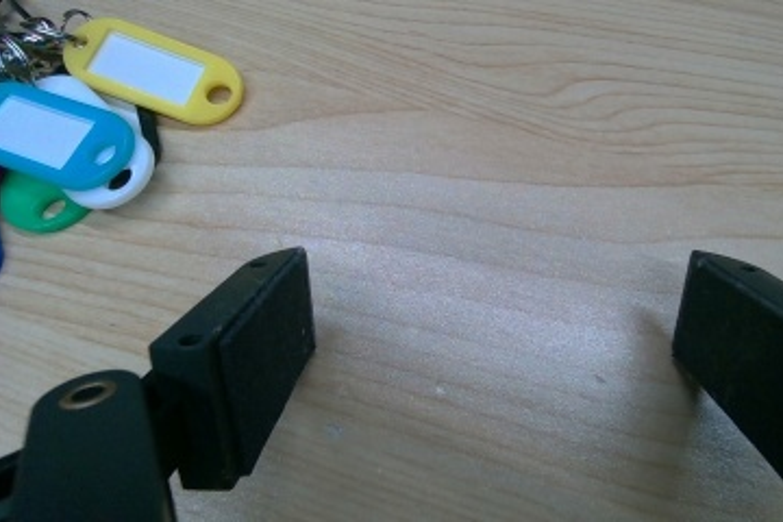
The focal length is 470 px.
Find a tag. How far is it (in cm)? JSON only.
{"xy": [135, 64], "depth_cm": 12.9}
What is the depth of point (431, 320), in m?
0.105
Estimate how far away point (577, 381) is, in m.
0.099
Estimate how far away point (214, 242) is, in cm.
11.3
